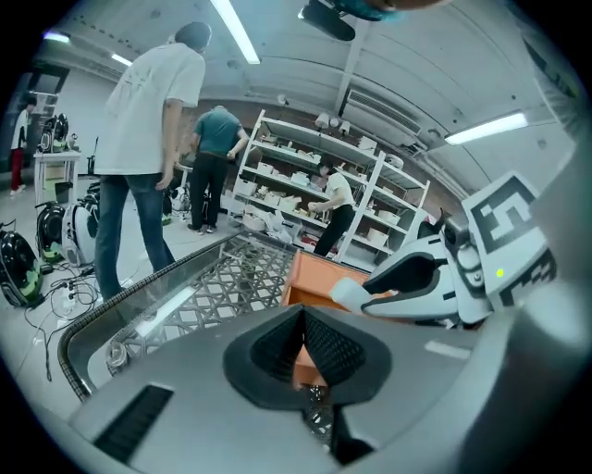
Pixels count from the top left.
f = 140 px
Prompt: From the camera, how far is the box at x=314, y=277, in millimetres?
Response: 268

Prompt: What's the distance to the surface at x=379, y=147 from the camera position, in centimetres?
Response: 216.5

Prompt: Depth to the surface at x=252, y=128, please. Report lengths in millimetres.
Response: 2298

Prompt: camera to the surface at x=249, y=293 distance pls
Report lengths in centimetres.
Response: 26.9

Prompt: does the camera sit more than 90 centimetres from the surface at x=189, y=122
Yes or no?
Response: yes

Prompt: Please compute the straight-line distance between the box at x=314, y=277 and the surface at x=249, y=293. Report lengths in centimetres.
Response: 14.1

